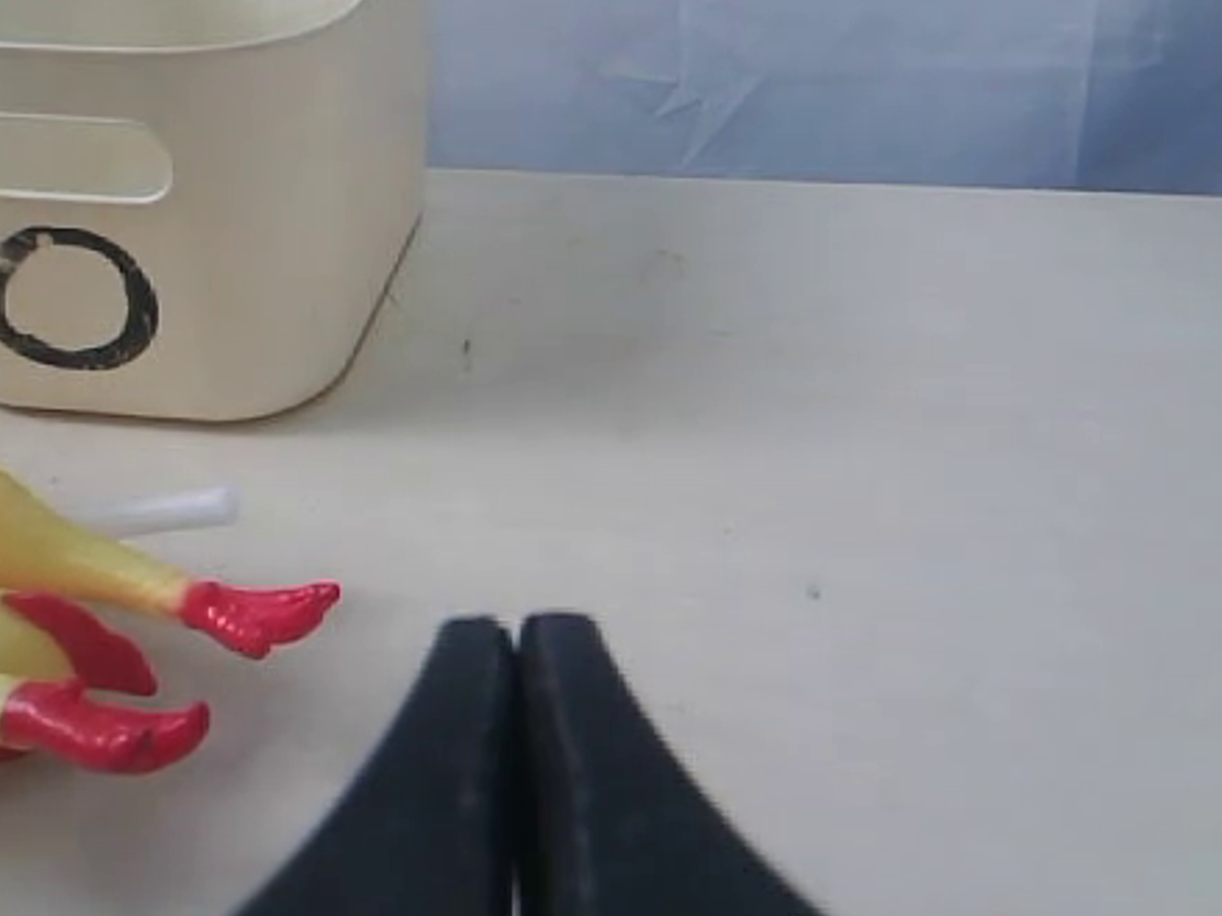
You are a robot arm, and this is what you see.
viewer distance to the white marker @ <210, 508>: 45.8 cm
